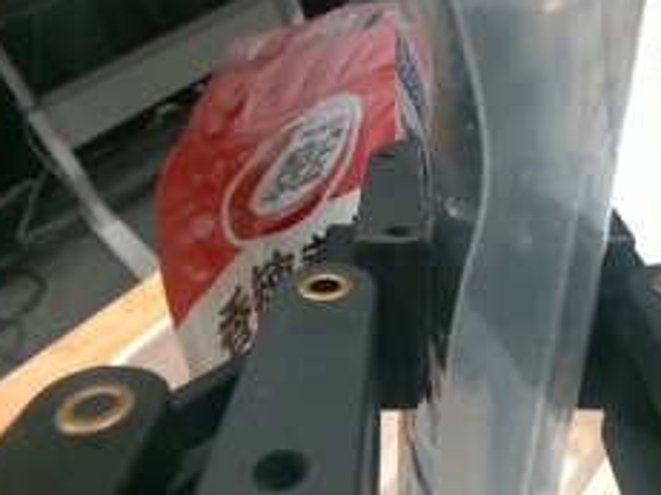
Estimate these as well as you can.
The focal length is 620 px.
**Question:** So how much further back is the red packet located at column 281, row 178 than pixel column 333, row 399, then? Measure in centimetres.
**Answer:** around 17.6 centimeters

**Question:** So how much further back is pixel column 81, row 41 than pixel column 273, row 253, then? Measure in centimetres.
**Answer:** around 153.3 centimeters

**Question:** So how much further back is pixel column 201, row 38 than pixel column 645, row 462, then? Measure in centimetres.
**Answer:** around 175.7 centimeters

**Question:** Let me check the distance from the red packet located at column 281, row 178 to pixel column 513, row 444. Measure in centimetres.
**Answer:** around 16.8 centimeters

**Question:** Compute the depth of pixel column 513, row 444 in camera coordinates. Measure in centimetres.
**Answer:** around 8.4 centimeters

